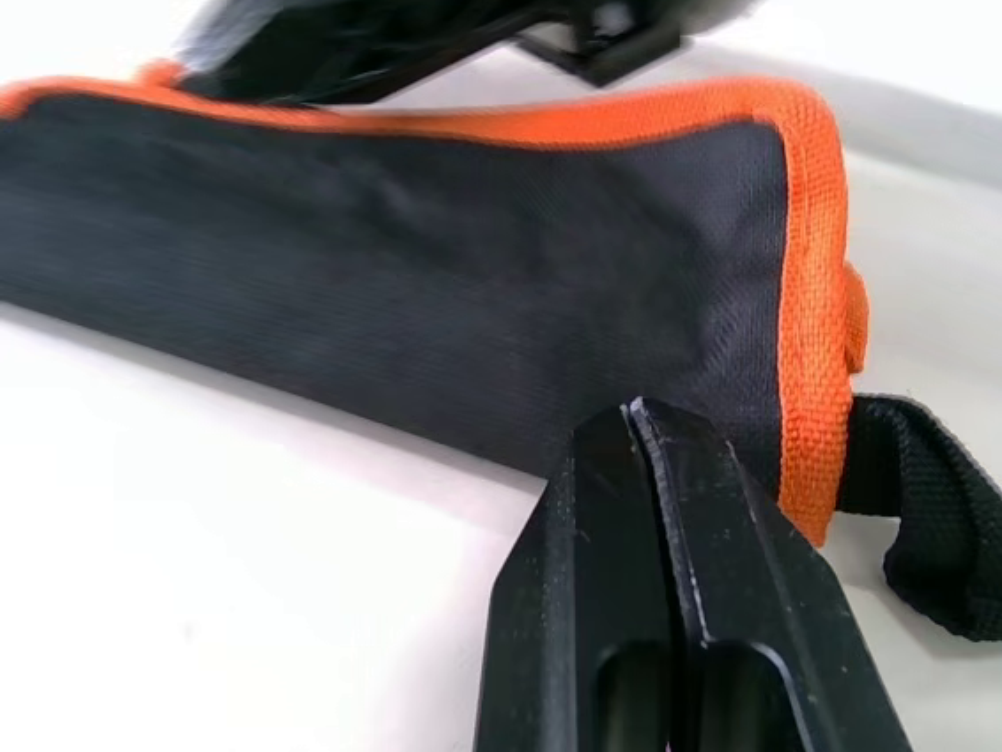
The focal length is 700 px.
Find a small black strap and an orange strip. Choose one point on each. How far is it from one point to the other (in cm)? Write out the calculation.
Small black strap: pixel (969, 563), depth ≈ 9.4 cm
Orange strip: pixel (611, 121), depth ≈ 13.4 cm
Offset across the image ≈ 8.7 cm
Depth offset = 13.4 − 9.4 = 4.0 cm
Distance = √(offset across the image² + depth offset²) = √(8.7² + 4.0²) = 9.6 cm
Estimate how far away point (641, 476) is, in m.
0.073
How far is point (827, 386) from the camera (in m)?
0.097
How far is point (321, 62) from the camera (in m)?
0.131
